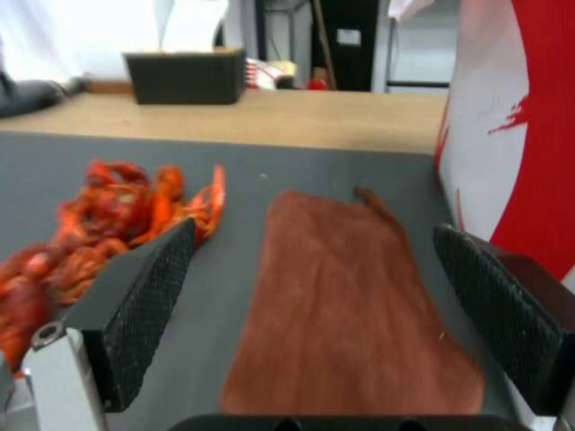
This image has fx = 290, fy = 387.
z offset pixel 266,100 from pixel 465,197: 15.2 in.
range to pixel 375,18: 93.6 in.
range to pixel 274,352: 7.6 in.
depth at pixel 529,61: 6.9 in.
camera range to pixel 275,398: 6.9 in.
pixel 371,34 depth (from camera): 96.0 in.
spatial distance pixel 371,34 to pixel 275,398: 105.2 in.
